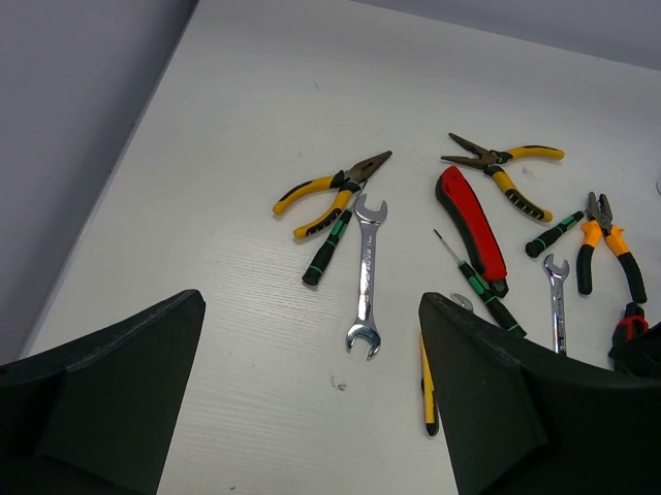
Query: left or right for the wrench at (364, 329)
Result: Right, no doubt.
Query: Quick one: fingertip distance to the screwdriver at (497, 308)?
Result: That's about 0.320 meters.
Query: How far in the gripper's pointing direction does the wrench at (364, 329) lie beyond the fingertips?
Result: 0.114 meters or so.
